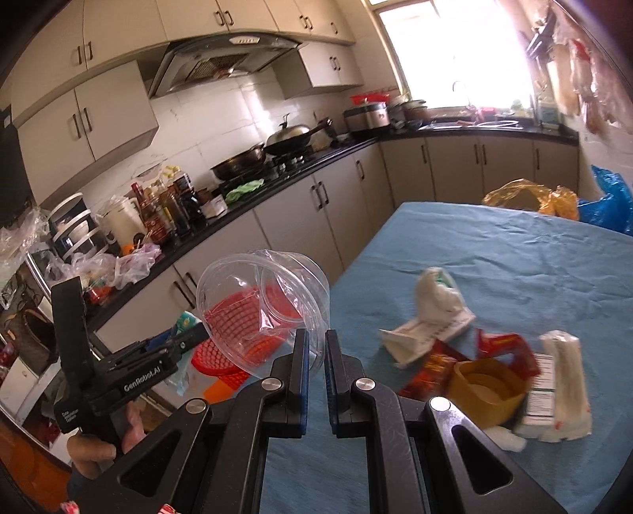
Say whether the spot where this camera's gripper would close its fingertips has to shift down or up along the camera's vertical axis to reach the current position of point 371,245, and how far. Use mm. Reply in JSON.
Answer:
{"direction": "up", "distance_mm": 90}

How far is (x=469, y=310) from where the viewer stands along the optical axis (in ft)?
0.866

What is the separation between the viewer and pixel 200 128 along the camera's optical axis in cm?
114.1

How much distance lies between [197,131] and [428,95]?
71.59 inches

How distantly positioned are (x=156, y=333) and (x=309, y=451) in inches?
30.55

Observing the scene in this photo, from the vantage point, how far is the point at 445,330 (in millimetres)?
241

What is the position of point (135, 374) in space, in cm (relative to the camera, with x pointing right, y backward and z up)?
(-12.5, -12.7, -7.2)

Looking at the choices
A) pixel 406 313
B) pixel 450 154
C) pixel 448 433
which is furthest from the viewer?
pixel 450 154

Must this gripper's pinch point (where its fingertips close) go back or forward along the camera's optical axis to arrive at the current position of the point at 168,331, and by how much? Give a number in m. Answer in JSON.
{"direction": "forward", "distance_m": 0.100}

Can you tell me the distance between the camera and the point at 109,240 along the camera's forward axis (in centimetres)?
82.5

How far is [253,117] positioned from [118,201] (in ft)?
3.500

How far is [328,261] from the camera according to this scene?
1341 millimetres

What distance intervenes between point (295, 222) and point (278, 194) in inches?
6.39

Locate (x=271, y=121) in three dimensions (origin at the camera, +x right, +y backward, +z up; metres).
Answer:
(-0.289, -1.484, 1.091)

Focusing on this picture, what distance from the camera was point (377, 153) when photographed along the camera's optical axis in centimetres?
152.0

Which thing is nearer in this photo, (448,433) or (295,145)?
(448,433)

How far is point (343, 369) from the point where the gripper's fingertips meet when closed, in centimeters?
4.9

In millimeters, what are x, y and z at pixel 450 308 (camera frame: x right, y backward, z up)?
(150, -231, -39)

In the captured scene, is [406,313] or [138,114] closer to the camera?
[406,313]

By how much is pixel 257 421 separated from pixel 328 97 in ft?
7.886

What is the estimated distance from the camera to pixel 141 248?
66.3 centimetres

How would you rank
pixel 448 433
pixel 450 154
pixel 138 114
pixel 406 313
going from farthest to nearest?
pixel 450 154
pixel 138 114
pixel 406 313
pixel 448 433

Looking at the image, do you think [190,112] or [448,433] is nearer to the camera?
[448,433]

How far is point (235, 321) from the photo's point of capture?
5.26 inches

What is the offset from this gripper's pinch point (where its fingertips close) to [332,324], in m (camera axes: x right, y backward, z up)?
(0.027, -0.198, -0.033)

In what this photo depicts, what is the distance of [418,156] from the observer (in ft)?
4.567

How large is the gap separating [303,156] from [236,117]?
0.537 meters
